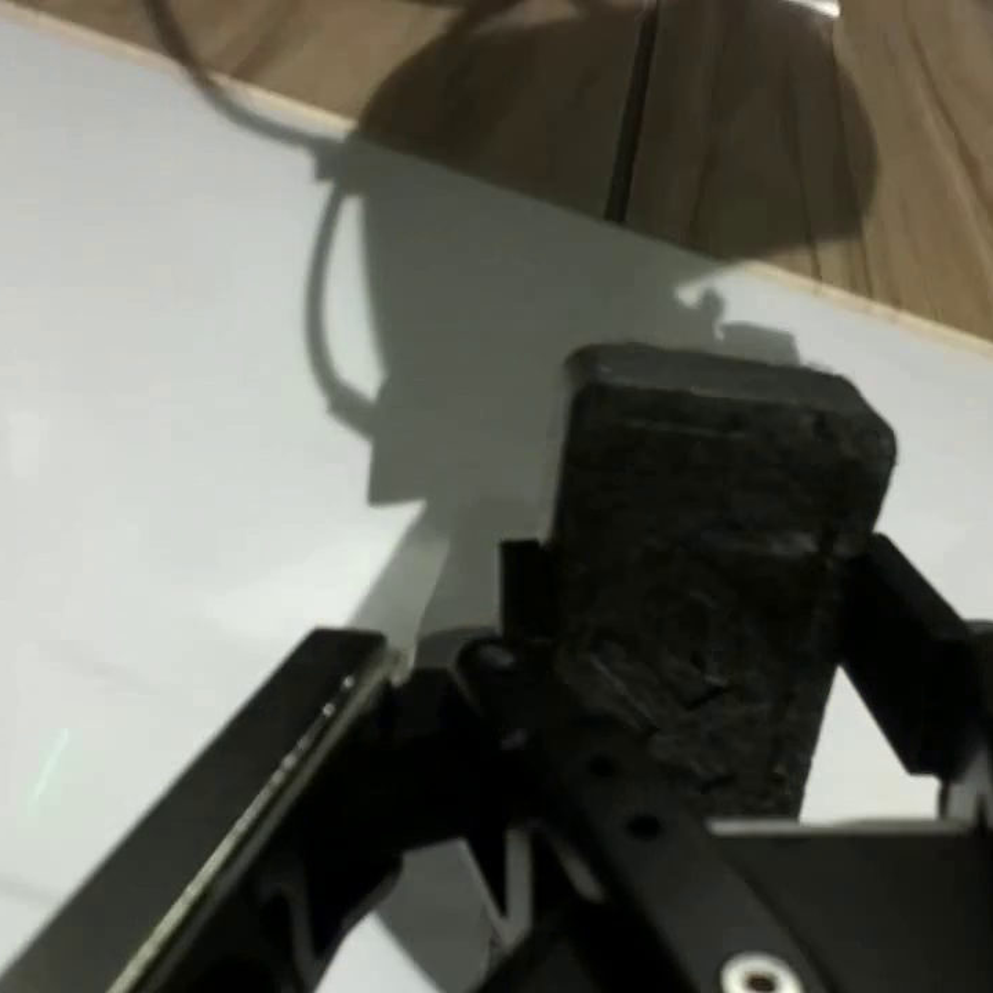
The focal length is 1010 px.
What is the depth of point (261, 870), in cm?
8.9
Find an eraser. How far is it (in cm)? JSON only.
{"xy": [726, 462], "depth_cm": 14.8}
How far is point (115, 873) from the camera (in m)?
0.087
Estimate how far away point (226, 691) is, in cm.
29.8
